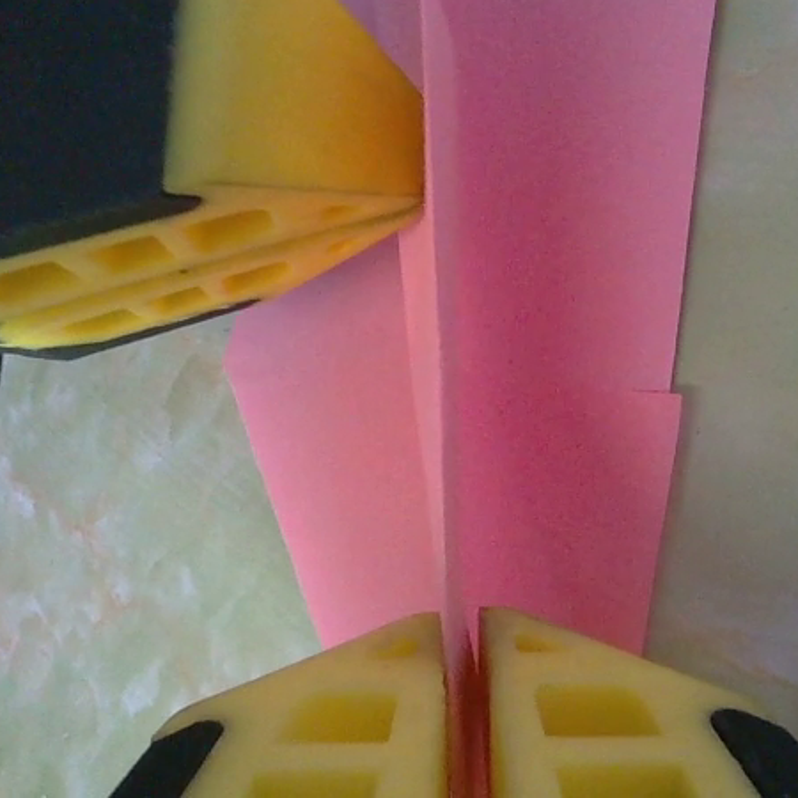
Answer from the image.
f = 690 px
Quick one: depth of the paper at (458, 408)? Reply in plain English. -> The camera sees the paper at (458, 408) at a depth of 4.7 inches.
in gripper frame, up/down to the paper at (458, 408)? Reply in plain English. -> On the wrist cam picture, the paper at (458, 408) is away from where the fingers aim, vertically, by 0.7 inches up.
